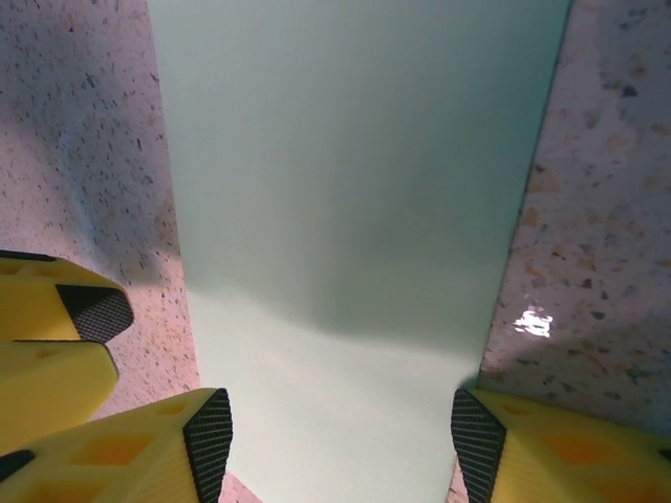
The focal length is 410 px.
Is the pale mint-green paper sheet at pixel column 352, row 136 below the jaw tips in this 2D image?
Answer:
no
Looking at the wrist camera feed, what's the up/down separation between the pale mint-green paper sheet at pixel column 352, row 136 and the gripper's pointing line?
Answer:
up 2 inches
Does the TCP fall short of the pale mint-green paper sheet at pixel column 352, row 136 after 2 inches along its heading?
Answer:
no
